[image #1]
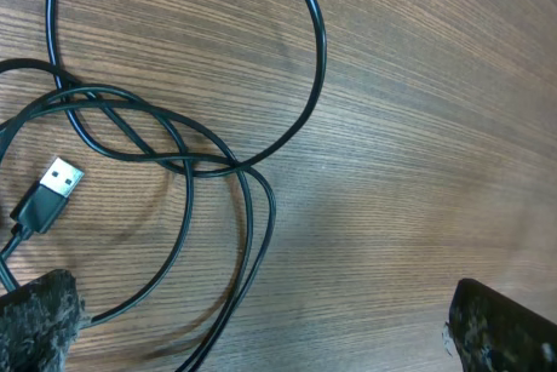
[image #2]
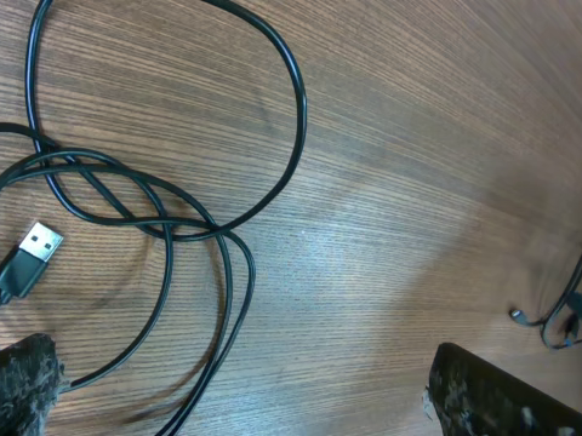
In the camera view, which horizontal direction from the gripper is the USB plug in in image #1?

left

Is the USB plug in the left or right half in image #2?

left

